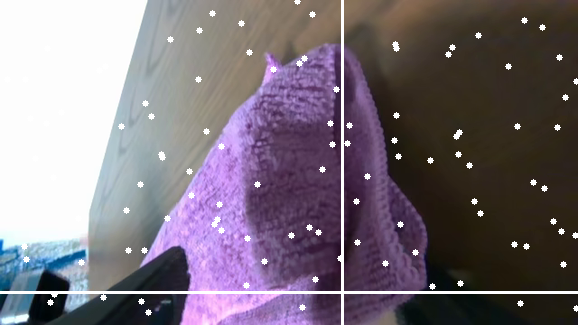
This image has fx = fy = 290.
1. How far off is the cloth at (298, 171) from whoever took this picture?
3.4 inches
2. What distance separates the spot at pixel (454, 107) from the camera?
3.3 inches
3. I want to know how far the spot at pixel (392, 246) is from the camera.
2.8 inches
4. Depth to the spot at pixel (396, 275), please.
2.8 inches
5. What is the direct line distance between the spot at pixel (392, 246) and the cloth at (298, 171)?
1.3 inches
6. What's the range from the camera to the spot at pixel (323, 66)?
3.6 inches
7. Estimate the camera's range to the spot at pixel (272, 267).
3.2 inches
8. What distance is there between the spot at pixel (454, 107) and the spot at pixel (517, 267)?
1.7 inches
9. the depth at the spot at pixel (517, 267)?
2.8 inches
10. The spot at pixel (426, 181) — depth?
3.5 inches
